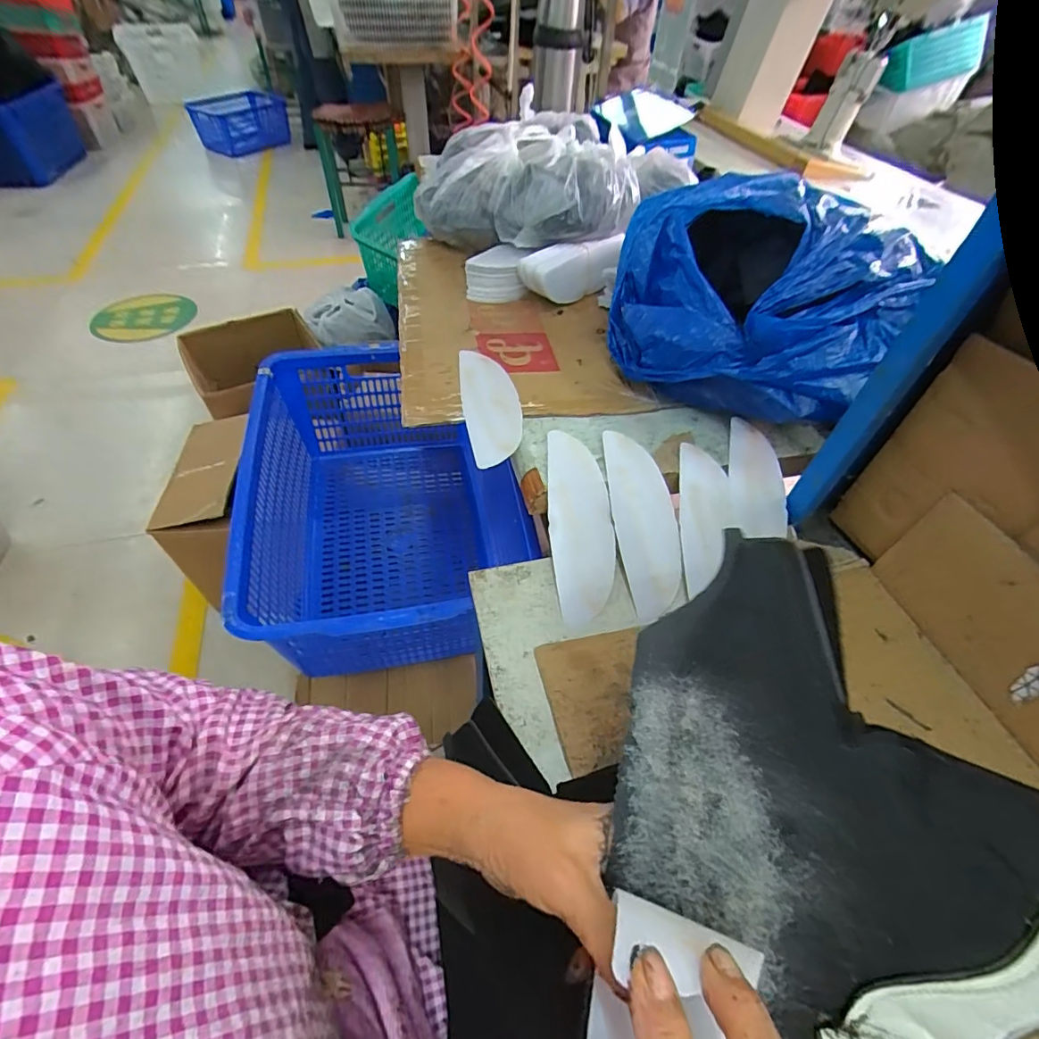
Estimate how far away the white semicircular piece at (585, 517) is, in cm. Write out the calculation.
Endpoints: (565, 433), (584, 626)
Physical size ~ 20.8 cm
Size in pixels = sqrt((584 - 565)**2 + (626 - 433)**2) = 194 px
Focal length ~ 500 px
Distance = focal length * physical size / size in pixels = 500 * 20.8 / 194 = 53.6 cm
